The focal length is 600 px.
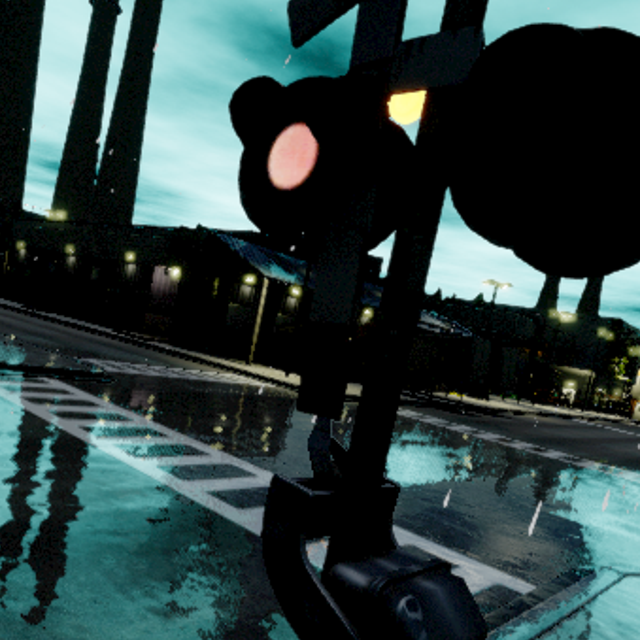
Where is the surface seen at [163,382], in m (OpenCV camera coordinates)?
(-5.94, 2.42, 22.20)

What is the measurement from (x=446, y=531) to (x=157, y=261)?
3576 centimetres

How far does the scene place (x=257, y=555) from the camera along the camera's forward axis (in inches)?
289

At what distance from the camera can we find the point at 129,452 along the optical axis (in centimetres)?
1101

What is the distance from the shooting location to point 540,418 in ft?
160

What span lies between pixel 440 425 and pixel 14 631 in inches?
960

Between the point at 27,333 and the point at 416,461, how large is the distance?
22.6m

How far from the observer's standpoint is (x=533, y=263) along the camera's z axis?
2.72 metres

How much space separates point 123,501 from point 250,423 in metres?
8.91

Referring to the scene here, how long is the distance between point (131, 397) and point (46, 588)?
1229cm

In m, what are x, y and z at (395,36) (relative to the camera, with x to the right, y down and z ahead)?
(0.34, -1.31, 3.02)

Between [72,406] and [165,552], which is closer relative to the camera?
[165,552]

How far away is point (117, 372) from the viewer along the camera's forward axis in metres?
22.2

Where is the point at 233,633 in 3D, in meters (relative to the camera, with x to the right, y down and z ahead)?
(-0.81, 2.94, 5.33)

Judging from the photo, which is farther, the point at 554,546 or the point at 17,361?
the point at 17,361

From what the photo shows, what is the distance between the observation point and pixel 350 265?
298cm

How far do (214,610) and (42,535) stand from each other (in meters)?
2.33

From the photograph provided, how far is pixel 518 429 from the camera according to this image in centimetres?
3402

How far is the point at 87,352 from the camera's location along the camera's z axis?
1070 inches

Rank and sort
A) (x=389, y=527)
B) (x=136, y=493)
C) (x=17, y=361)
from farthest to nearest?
(x=17, y=361), (x=136, y=493), (x=389, y=527)

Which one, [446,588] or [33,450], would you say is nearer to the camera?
[446,588]

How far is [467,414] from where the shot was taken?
37149mm

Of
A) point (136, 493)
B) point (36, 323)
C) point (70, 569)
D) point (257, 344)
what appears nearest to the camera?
point (70, 569)
